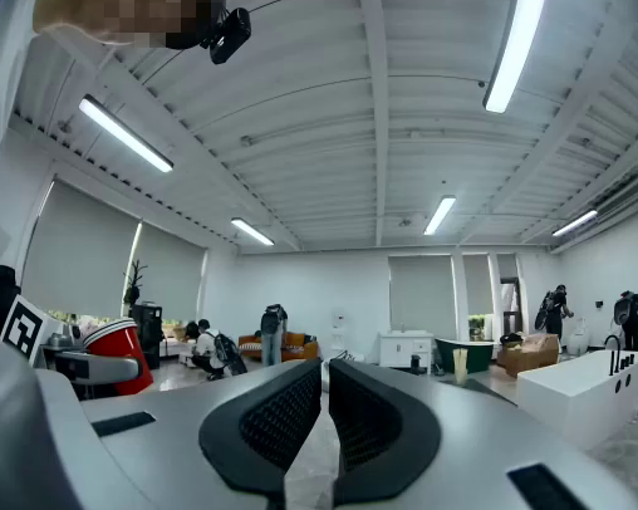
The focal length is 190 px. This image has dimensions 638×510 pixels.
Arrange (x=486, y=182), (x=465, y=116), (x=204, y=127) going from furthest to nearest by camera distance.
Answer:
1. (x=486, y=182)
2. (x=204, y=127)
3. (x=465, y=116)

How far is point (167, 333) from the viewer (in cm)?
307.7

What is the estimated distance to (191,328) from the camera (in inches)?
137.18

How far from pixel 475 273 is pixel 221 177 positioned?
5302 millimetres

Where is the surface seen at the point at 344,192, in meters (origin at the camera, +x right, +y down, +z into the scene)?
(0.371, -0.913, 2.699)

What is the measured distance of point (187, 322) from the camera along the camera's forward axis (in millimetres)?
3674

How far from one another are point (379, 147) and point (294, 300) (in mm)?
3650

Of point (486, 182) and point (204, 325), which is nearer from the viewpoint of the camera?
point (486, 182)

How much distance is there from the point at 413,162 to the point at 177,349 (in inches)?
193.82

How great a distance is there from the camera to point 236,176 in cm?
240.8

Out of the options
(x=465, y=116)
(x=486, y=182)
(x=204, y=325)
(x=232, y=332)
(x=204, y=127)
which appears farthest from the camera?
(x=232, y=332)

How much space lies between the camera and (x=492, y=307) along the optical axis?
333.4 centimetres

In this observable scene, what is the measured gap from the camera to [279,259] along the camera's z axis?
4806 millimetres

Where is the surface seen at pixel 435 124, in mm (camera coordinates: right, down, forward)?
(1102, -1277, 1463)

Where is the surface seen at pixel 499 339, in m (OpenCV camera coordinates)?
(4.036, 1.863, 2.991)

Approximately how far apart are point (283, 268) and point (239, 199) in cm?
240.6

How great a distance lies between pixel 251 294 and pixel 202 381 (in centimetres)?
254.8

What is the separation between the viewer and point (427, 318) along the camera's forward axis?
367.6cm

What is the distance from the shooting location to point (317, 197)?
9.391 feet

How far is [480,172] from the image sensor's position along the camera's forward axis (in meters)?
1.910

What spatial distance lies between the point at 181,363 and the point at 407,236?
5297mm

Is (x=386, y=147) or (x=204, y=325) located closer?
(x=386, y=147)
